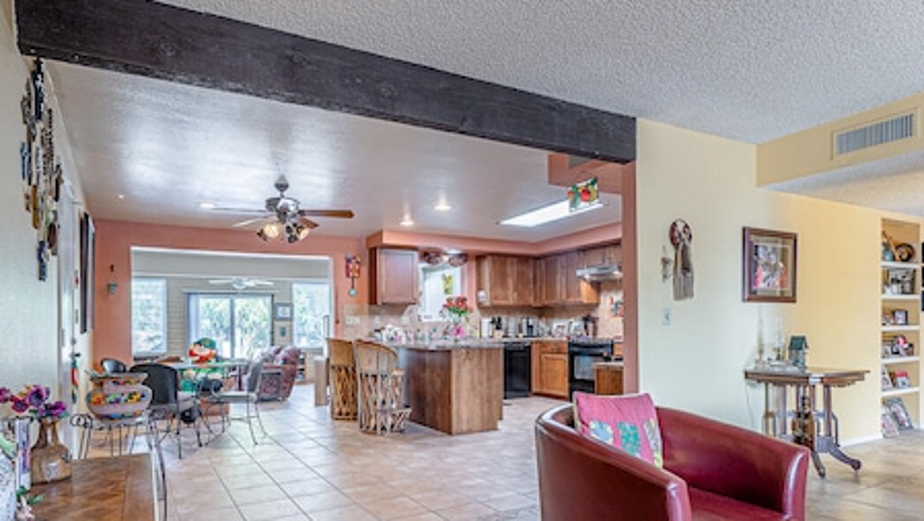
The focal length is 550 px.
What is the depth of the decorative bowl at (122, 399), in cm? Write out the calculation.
Edges: (86, 396), (152, 396)
True size ~ 37.1 cm
Apparent size = 152 - 86 = 66 px
Distance = focal length * true size / apparent size = 550 * 37.1 / 66 = 309.2 cm
